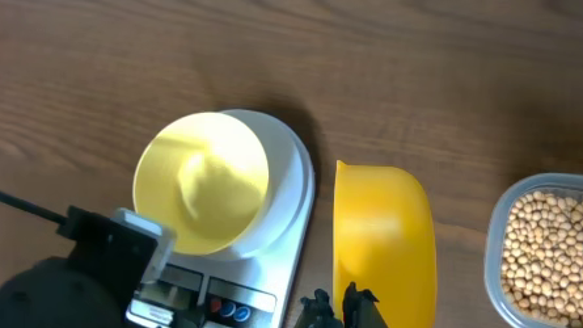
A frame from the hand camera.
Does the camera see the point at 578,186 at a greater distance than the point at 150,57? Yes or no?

No

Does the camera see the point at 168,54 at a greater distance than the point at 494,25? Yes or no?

Yes

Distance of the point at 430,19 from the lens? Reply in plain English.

The range from the camera to the point at 430,19 is 17.0 in.

